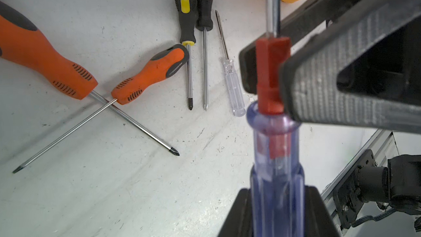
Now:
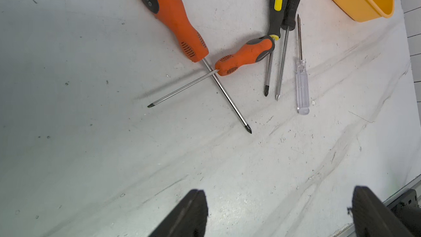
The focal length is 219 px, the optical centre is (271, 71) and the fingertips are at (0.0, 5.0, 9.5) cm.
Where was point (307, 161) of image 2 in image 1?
[254, 161]
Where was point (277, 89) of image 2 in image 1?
[204, 98]
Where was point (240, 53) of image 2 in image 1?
[142, 73]
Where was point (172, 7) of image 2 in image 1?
[23, 43]
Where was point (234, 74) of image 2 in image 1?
[142, 98]
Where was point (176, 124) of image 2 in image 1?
[71, 178]
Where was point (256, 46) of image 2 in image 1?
[162, 60]
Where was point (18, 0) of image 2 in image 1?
out of view
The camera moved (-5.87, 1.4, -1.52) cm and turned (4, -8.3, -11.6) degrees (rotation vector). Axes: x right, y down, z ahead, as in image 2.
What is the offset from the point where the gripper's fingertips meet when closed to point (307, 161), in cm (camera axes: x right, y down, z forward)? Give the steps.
Match in image 1: (254, 161)
Lens distortion: small
Without the rotation = (254, 161) rotated by (-4, 8.3, 11.6) degrees = (266, 176)
Disparity in x = 266 - 307 = -41 px
Pixels from centre = 266 - 271 = -5 px
Depth = (focal length * move right - pixels from centre * move ahead) / disparity = (219 * (-5.87) - (-5) * (-1.52)) / (-41) = (-1285.53 - 7.6) / (-41) = -1293.13 / (-41) = 31.5 cm
Right of the camera: about 5.2 cm
Down from the camera: about 12.1 cm
From the fingertips = (right, down, depth) - fingertips = (5.2, 12.1, 31.5) - (0.0, 5.0, 9.5) = (5.2, 7.1, 22.0) cm
Between the fingers? no
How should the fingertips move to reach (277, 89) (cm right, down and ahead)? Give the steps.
Match in image 1: (204, 98)
Lens distortion: small
Without the rotation = (204, 98) rotated by (-4, 8.3, 11.6) degrees = (231, 102)
Disparity in x = 231 - 277 = -46 px
Pixels from centre = 231 - 271 = -40 px
Depth = (focal length * move right - pixels from centre * move ahead) / disparity = (219 * (-5.87) - (-40) * (-1.52)) / (-46) = (-1285.53 - 60.8) / (-46) = -1346.33 / (-46) = 29.3 cm
Right of the camera = (x - centre x) * depth / focal length = (277 - 271) * 29.3 / 219 = 0.8 cm
Down from the camera = (y - centre y) * depth / focal length = (89 - 71) * 29.3 / 219 = 2.4 cm
From the fingertips = (right, down, depth) - fingertips = (0.8, 2.4, 29.3) - (0.0, 5.0, 9.5) = (0.8, -2.6, 19.8) cm
Between the fingers? no
